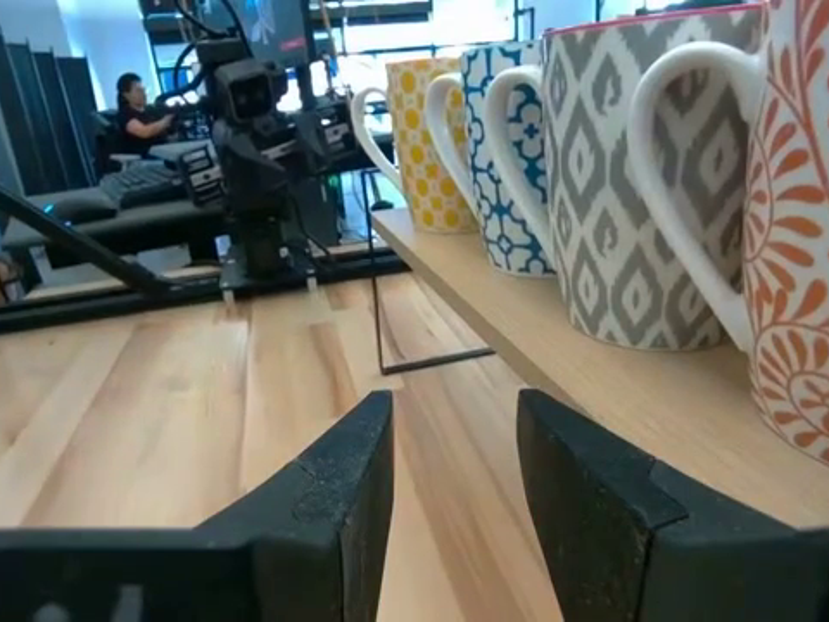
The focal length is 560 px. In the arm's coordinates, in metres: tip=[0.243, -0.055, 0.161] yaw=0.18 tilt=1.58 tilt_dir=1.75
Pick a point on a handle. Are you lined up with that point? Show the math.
Handle: pixel (707, 54)
Where the gripper would land if lowered straight down: below the image
Error right in the image ~ 0.068 m
Error up in the image ~ 0.053 m
Image right, in the arm's axes = (cos(yaw), sin(yaw)) = (cos(0.18), sin(0.18)) = (0.984, 0.179)
Image up, in the arm's axes = (-sin(yaw), cos(yaw)) = (-0.179, 0.984)
Move = error right * image right + error up * image up = 0.068 * (0.984, 0.179) + 0.053 * (-0.179, 0.984) = (0.057, 0.064) m
Goal = tip + move = (0.243, -0.055) + (0.057, 0.064) = (0.300, 0.009) m
Distance to move = sqrt(0.057**2 + 0.064**2) = 0.086 m
Lined up (within 0.02 m)? 0.086 >= 0.02, so no
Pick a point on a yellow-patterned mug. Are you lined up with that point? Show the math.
Yellow-patterned mug: pixel (441, 209)
Where the gripper would land if lowered straight down: below the image
Error right in the image ~ 0.010 m
Error up in the image ~ 0.271 m
Image right, in the arm's axes = (cos(yaw), sin(yaw)) = (cos(0.18), sin(0.18)) = (0.984, 0.179)
Image up, in the arm's axes = (-sin(yaw), cos(yaw)) = (-0.179, 0.984)
Move = error right * image right + error up * image up = 0.010 * (0.984, 0.179) + 0.271 * (-0.179, 0.984) = (-0.039, 0.268) m
Goal = tip + move = (0.243, -0.055) + (-0.039, 0.268) = (0.204, 0.213) m
Distance to move = sqrt((-0.039)**2 + 0.268**2) = 0.271 m
Lined up (within 0.02 m)? 0.271 >= 0.02, so no
